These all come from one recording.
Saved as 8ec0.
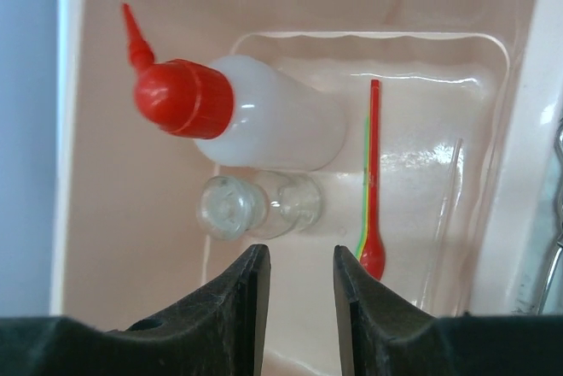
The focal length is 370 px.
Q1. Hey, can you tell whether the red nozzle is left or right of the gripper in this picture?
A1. left

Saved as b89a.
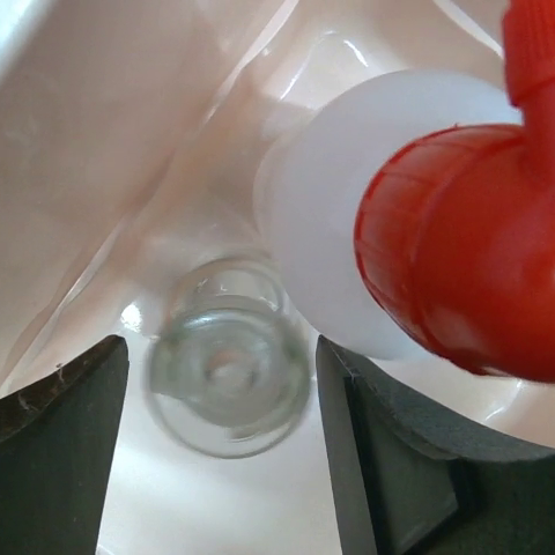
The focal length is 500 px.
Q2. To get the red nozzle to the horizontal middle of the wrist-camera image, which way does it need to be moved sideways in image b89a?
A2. left

